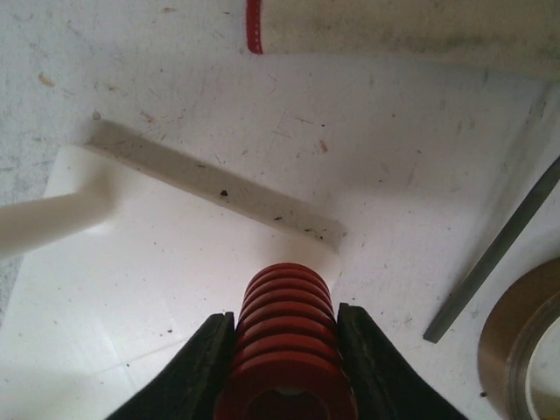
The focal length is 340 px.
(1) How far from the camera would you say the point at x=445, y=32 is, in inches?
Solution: Roughly 4.9in.
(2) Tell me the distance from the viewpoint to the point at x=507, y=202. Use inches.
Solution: Roughly 5.9in.
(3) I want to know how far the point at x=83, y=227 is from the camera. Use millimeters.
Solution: Roughly 121mm.
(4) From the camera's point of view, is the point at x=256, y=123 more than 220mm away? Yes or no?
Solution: No.
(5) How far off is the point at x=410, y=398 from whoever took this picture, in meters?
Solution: Roughly 0.051m.
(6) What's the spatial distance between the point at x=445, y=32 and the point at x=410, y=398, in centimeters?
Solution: Roughly 12.5cm.
